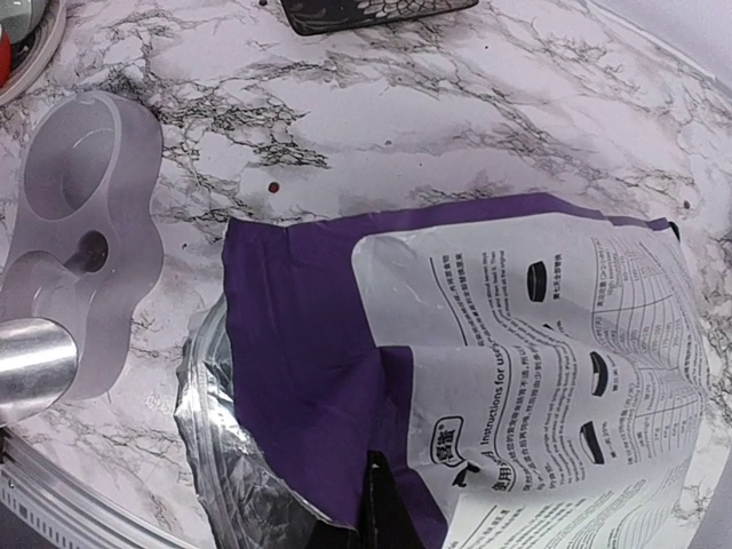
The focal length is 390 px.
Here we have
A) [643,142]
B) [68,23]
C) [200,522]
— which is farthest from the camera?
[68,23]

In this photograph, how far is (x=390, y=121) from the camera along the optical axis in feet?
1.091

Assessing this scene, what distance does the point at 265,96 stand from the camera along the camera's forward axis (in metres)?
0.338

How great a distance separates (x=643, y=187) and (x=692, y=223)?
0.080 meters

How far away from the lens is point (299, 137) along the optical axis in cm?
33.3

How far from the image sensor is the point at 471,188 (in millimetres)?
325

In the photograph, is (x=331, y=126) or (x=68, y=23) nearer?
(x=331, y=126)

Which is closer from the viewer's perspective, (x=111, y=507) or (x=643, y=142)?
(x=111, y=507)

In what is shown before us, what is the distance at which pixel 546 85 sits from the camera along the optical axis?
33.5 centimetres

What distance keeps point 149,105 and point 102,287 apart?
0.635 feet

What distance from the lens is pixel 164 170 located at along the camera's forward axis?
33.3cm

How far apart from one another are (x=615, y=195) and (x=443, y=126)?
0.184 metres

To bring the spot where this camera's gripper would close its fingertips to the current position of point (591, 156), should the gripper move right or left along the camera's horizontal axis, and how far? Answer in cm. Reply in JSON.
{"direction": "right", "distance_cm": 22.8}

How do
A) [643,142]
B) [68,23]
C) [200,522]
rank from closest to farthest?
[200,522] < [643,142] < [68,23]

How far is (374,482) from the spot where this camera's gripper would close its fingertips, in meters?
0.016

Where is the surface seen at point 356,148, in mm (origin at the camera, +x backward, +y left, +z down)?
(-331, 0, -107)

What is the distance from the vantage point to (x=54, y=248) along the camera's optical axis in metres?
0.276

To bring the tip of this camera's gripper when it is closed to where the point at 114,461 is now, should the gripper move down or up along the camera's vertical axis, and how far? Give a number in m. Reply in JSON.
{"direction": "down", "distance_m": 0.135}

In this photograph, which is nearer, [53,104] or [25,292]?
[25,292]

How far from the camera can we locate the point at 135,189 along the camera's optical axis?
31.5 cm

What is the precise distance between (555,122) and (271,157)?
0.886 feet

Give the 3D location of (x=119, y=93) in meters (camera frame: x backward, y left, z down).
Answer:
(-0.344, 0.256, -0.193)

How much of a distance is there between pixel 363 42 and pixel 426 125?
4.28 inches

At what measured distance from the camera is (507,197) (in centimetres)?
31.9

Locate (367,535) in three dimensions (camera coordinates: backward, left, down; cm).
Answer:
(-6.4, -0.2, 5.1)

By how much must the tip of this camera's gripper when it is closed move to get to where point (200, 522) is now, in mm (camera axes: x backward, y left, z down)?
(-207, 148, 184)

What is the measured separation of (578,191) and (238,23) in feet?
1.251
